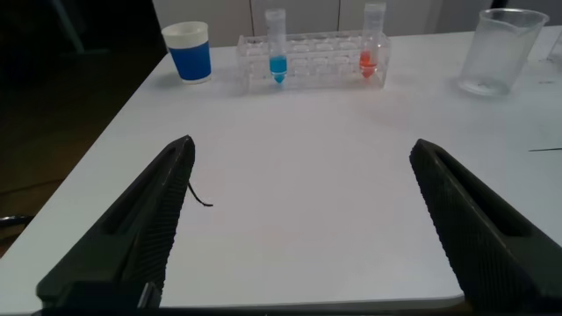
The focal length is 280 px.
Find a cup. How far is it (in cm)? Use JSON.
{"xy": [186, 34], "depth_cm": 45.4}
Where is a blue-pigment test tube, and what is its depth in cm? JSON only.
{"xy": [276, 14], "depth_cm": 41.6}
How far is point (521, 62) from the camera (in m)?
0.399
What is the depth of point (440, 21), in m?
1.102
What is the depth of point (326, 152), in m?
0.349
